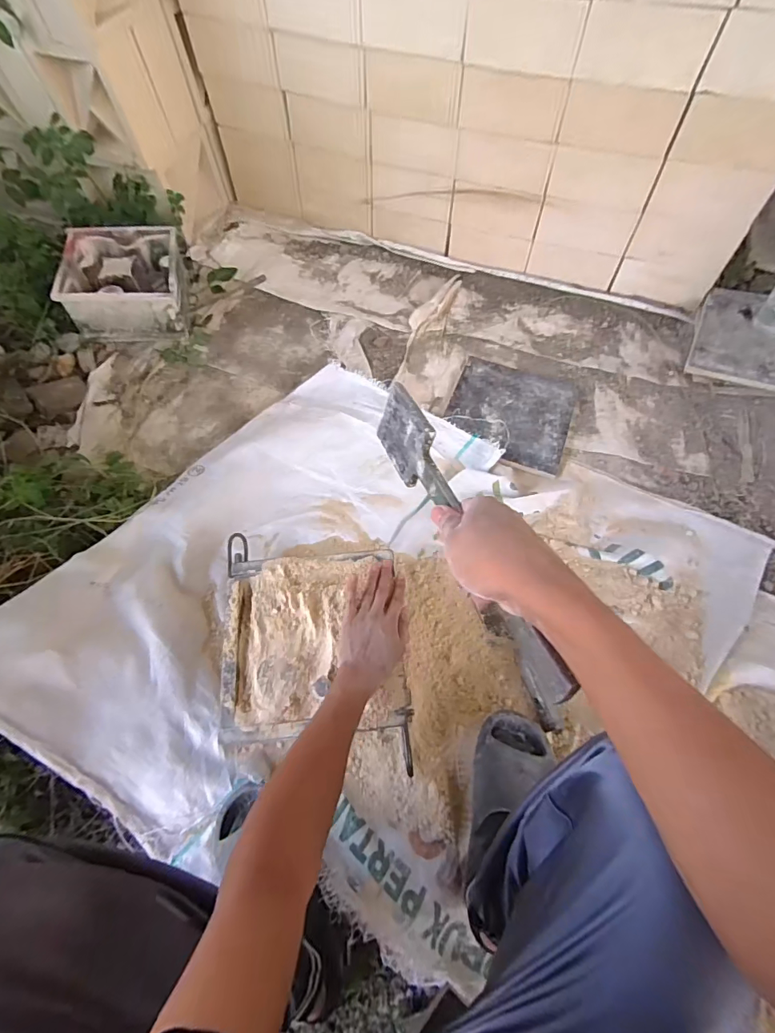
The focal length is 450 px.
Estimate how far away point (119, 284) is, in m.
0.966
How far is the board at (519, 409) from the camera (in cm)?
94.0
